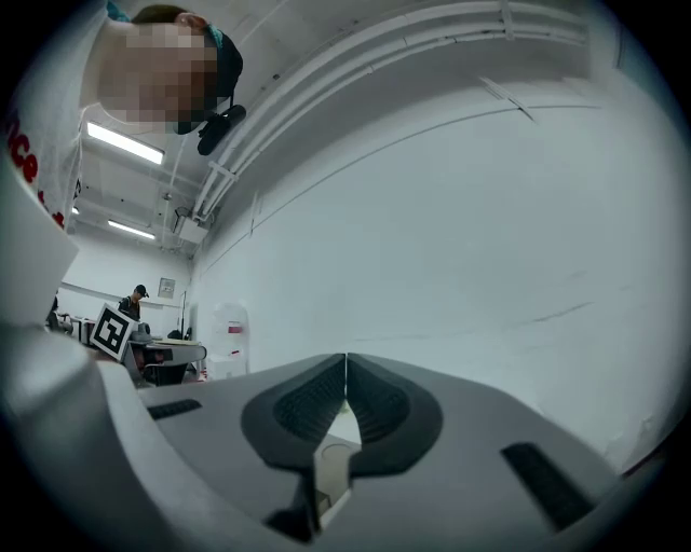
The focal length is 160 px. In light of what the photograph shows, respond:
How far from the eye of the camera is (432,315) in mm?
548

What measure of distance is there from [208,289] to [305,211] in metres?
2.286

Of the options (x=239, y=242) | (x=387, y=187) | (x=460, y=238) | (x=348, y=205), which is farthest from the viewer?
(x=239, y=242)

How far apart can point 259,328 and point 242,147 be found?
65.86 inches

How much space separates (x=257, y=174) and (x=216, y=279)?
158.9cm

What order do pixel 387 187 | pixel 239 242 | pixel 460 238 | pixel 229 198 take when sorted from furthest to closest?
pixel 229 198
pixel 239 242
pixel 387 187
pixel 460 238

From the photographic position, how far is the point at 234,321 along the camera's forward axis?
45.74 inches

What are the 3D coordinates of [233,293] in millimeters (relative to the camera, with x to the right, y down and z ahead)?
(-1173, 209, 1496)

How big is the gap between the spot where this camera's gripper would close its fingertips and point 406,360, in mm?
581

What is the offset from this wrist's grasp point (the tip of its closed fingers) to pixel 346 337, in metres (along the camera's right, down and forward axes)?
(0.005, 0.243, 0.613)

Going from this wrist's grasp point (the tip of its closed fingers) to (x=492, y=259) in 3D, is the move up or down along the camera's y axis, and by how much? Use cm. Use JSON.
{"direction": "up", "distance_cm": 10.4}

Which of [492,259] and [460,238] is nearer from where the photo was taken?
[492,259]

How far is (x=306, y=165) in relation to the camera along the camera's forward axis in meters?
1.222

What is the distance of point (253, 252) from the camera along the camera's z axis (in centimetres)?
138.7

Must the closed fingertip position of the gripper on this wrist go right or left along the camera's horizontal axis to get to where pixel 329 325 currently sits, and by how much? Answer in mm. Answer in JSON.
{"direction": "left", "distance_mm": 75}

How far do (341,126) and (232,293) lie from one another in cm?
191.1

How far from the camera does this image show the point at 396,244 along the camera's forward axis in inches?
26.65

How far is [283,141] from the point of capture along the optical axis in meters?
1.712

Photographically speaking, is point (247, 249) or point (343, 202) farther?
point (247, 249)

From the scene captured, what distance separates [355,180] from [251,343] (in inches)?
55.29

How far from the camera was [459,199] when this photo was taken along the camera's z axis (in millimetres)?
555

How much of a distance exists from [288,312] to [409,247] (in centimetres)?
77.3

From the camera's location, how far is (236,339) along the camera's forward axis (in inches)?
45.04

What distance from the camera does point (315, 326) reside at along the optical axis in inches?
32.52

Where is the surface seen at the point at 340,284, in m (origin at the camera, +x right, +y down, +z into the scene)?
(-0.029, 0.051, 0.794)

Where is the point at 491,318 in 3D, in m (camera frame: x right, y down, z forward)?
(0.490, 0.152, 0.433)

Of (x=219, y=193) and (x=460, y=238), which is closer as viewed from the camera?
(x=460, y=238)
